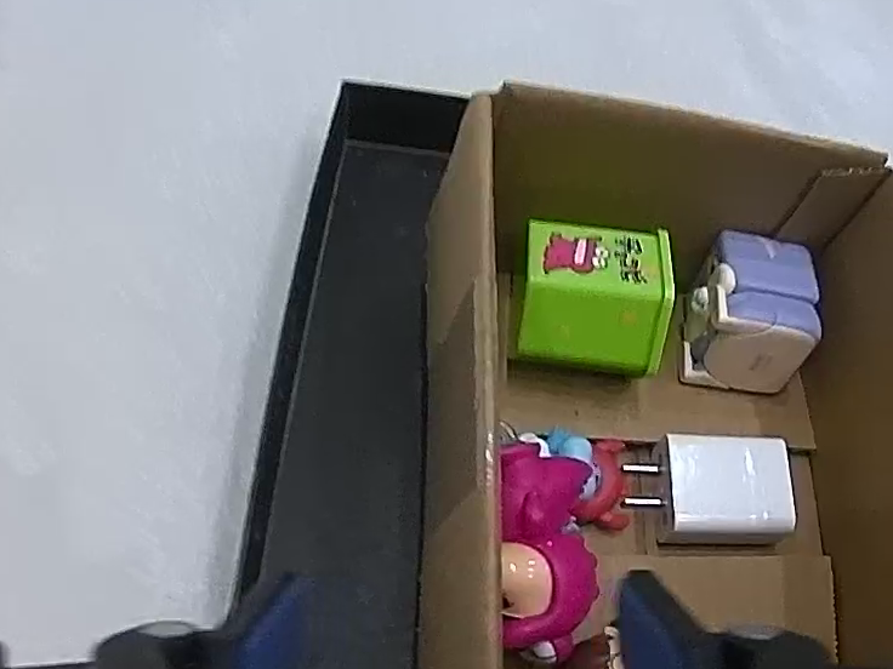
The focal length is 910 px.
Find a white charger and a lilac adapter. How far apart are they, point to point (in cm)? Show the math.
White charger: at (723, 490), depth ≈ 30.2 cm
Lilac adapter: at (760, 313), depth ≈ 30.6 cm
Offset in the image plane ≈ 6.3 cm
Depth offset = 30.6 - 30.2 = 0.4 cm
Straight-line distance = √(offset in the image plane² + depth offset²) = √(6.3² + 0.4²) = 6.3 cm
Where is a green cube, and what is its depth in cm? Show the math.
Pixel: (596, 292)
Edges: (520, 287), (674, 307)
Span in pixels = √((674 - 520)² + (307 - 287)²) = 155 px
Physical span ≈ 5.1 cm
Distance = focal length × physical span / span in pixels = 910 × 5.1 / 155 = 29.9 cm
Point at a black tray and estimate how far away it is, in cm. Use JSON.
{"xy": [329, 355], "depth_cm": 32.7}
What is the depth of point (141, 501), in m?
0.293
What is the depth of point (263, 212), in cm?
35.3
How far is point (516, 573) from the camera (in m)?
0.252
